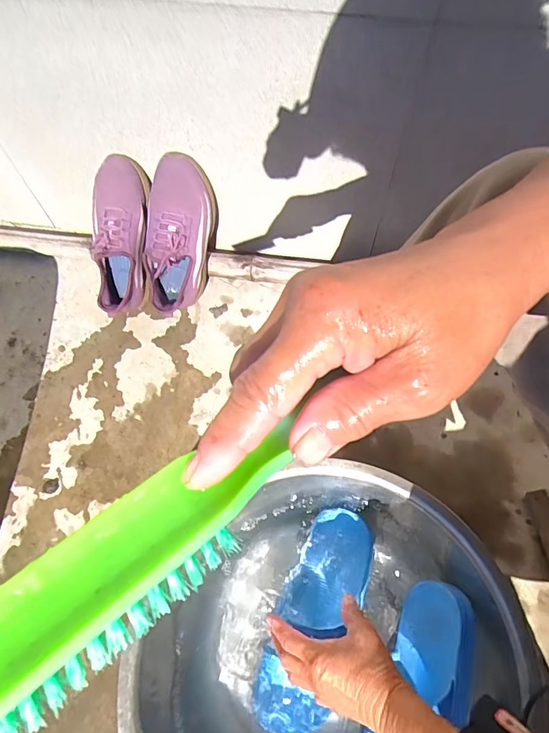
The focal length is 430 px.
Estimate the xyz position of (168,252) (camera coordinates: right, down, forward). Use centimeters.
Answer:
(-15.8, -16.9, 63.4)

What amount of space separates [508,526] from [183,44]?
29.29 inches

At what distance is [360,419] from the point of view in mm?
149

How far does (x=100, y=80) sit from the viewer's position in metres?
0.53

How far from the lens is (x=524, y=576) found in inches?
22.96

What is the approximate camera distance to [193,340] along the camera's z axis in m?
0.73

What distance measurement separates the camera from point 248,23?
0.44 m

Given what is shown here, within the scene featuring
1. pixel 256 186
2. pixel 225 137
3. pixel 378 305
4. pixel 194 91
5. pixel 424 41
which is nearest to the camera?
pixel 378 305

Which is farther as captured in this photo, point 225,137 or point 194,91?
point 225,137

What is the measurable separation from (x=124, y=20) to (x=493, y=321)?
0.53 meters

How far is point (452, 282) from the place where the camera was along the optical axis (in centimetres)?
14.4

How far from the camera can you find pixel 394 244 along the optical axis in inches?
28.33

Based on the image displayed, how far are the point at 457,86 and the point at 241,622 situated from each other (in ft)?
2.22

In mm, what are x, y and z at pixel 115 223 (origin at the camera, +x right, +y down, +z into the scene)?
(-235, -211, 631)

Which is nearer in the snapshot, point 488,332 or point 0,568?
point 488,332

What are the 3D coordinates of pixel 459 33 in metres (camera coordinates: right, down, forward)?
(0.180, -0.324, 0.416)

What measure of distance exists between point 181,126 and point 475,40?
0.35 m

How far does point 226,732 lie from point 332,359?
21.43 inches

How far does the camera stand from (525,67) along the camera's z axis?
0.46 metres

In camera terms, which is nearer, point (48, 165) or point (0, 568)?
point (0, 568)

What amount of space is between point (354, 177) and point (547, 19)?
0.830ft

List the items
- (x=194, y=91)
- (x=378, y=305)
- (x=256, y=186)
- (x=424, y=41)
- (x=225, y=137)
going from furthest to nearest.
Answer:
1. (x=256, y=186)
2. (x=225, y=137)
3. (x=194, y=91)
4. (x=424, y=41)
5. (x=378, y=305)

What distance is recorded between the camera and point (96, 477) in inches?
25.32
